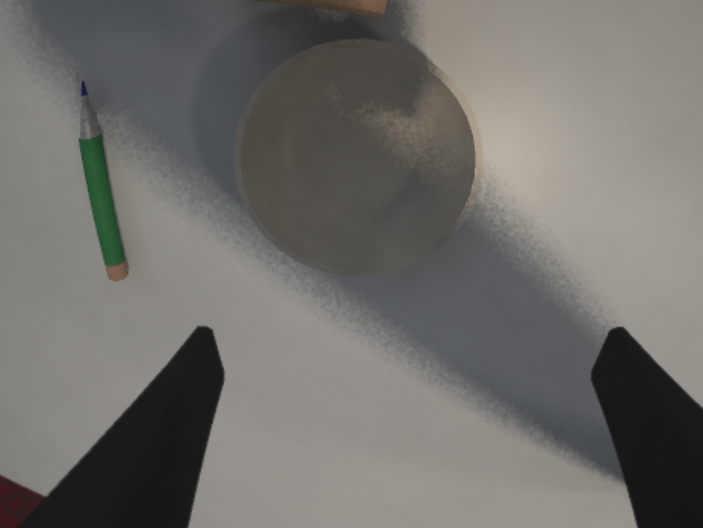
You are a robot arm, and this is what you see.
Query: Could you check if the marker at (100,191) is closer to the camera than 30 centimeters?
(1) Yes (2) No
Result: 1
Query: Could you check if the bowl at (357,158) is closer to the camera than 10 centimeters?
(1) No (2) Yes
Result: 1
Query: Could you check if pixel (210,96) is closer to the camera than 10 centimeters?
(1) Yes (2) No
Result: 2
Query: Could you check if pixel (6,274) is closer to the camera than 17 centimeters?
(1) No (2) Yes
Result: 1
